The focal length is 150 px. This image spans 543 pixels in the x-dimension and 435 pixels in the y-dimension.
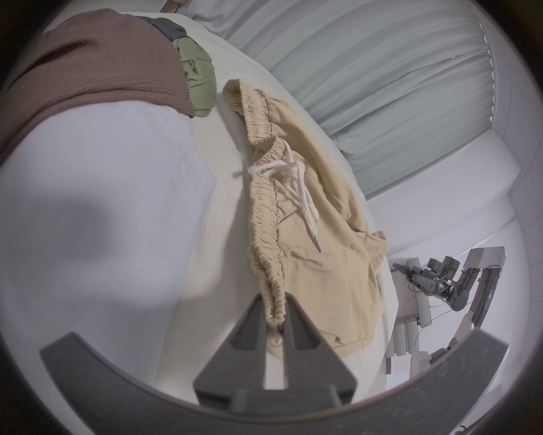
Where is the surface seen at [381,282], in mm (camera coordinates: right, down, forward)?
(391, 229, 417)

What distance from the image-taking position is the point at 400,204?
5.351 feet

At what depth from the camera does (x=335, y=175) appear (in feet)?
0.648

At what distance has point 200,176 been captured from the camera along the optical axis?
0.093m

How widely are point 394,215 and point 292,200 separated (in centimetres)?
230.4

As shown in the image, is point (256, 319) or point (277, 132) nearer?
point (256, 319)

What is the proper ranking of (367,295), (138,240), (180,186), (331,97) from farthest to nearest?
(331,97) → (367,295) → (180,186) → (138,240)

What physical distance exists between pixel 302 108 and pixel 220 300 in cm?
121.1

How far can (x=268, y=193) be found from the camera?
135 mm

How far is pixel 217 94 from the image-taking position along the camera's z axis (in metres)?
0.170

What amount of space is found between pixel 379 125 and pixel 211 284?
164.6cm

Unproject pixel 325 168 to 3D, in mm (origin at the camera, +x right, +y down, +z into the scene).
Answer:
(73, -66, 184)

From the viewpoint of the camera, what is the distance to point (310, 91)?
0.855 meters

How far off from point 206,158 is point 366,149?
5.537ft

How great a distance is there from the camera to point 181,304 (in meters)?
0.065

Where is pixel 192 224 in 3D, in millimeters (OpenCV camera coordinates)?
(-46, 4, 79)

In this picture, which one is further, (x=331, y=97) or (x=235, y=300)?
(x=331, y=97)

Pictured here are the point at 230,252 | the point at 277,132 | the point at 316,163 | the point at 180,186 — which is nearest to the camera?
the point at 180,186

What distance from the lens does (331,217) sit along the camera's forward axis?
8.21 inches

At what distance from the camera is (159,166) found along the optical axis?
0.060 meters

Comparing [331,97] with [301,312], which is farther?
[331,97]

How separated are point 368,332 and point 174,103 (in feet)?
1.190

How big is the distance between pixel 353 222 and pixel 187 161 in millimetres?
307
